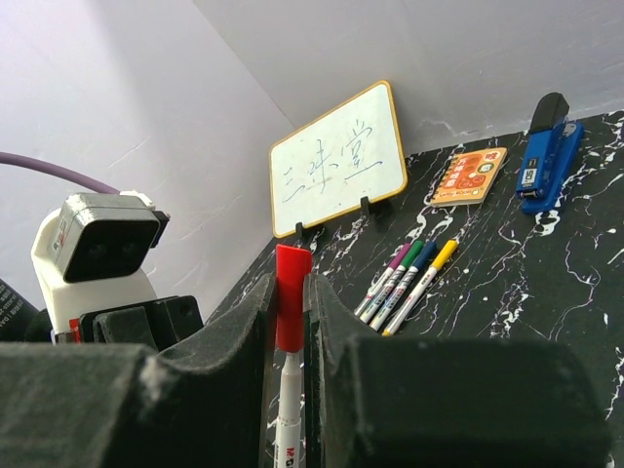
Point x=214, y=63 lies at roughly 80.2 cm from the camera.
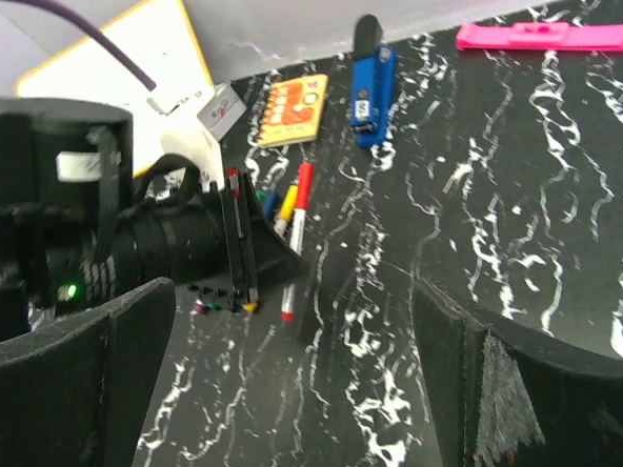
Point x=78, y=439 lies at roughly 8.4 cm from the camera.
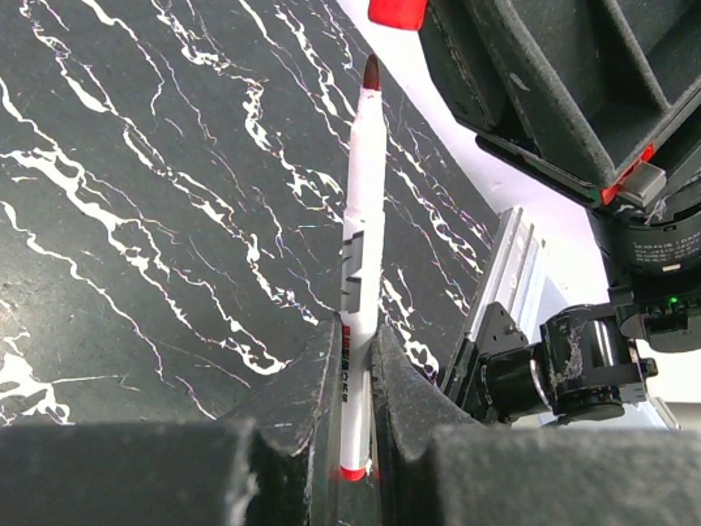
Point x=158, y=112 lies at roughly 34.8 cm from the camera.
